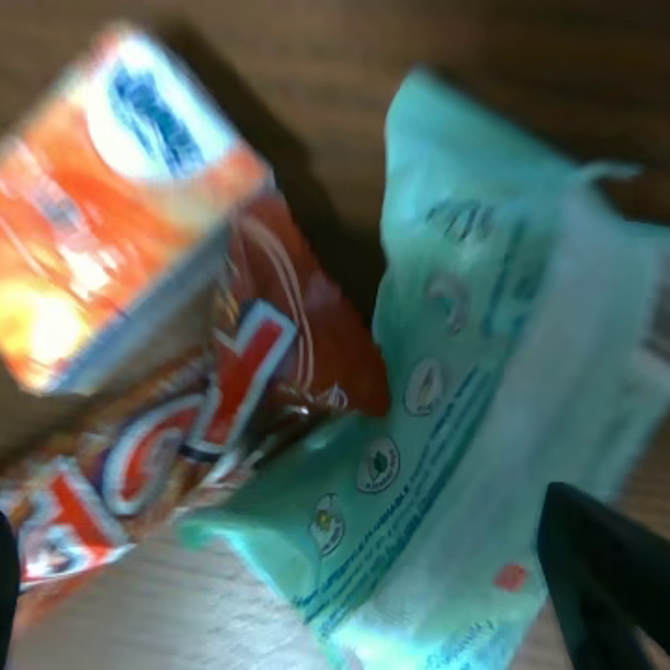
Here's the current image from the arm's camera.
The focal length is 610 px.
**Question:** Relative to my gripper, is the snack packet @ (69, 241) on the left or the right?
**Answer:** left

**Question:** Estimate the vertical offset, in the gripper's own frame, from the end-effector axis to the snack packet @ (69, 241). Give it in m. Leave out the unit. Use signs: + is up.
**Answer:** 0.034

**Question:** How far forward along the approach axis does the snack packet @ (69, 241) sit relative to the gripper's fingertips (m)? Leave out the unit.
**Answer:** 0.057

